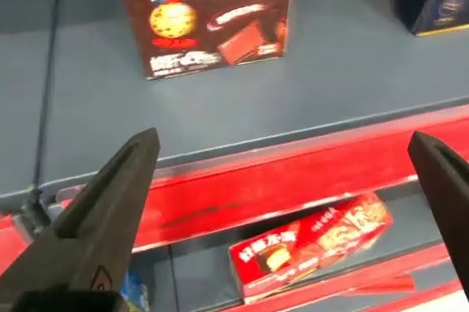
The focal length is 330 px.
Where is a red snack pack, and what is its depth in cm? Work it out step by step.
Location: (309, 245)
Edges: (239, 275), (391, 215)
Size in pixels = √((391 - 239)² + (275 - 215)²) = 163 px
Actual size ≈ 24.0 cm
Distance from the camera = focal length × actual size / size in pixels = 330 × 24.0 / 163 = 48.6 cm
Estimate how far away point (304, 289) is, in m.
0.524
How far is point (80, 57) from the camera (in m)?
0.206
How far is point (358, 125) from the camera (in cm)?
18.5
